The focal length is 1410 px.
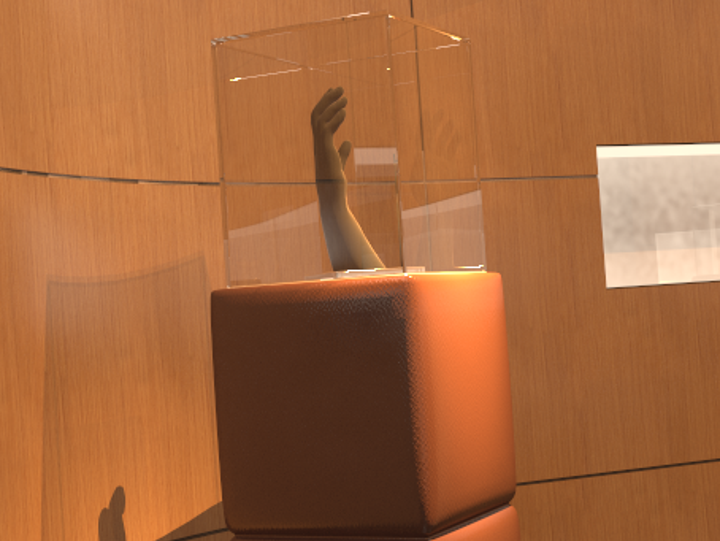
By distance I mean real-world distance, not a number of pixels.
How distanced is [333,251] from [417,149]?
256 mm

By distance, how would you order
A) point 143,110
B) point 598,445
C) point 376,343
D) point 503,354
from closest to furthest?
point 376,343 < point 503,354 < point 143,110 < point 598,445

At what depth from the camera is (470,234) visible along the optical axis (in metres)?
2.92

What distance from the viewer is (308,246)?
2.73 m

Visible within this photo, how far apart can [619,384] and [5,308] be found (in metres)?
1.85

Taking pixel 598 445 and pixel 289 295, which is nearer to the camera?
pixel 289 295

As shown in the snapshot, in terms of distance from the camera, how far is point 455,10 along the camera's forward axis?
3.83 m

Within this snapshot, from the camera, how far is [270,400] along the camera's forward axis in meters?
2.71

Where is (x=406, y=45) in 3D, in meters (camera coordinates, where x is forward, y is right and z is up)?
(2.71, 0.09, 0.43)

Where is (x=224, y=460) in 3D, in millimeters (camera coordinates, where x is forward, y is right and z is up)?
(2776, -266, -374)

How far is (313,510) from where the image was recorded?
2681 mm

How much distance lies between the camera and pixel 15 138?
287 centimetres

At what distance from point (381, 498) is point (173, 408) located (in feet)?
2.72

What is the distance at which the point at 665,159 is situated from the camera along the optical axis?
404cm

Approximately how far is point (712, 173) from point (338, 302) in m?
1.84

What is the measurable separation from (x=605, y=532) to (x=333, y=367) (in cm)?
156

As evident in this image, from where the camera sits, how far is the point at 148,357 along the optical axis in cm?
323

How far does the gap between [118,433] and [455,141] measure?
0.99m

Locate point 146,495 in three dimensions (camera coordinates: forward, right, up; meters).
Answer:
(3.19, -0.48, -0.51)

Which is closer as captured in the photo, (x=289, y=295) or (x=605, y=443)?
(x=289, y=295)

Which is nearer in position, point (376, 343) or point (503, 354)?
point (376, 343)

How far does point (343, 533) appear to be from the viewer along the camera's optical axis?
105 inches

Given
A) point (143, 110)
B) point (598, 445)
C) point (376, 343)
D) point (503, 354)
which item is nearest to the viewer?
point (376, 343)
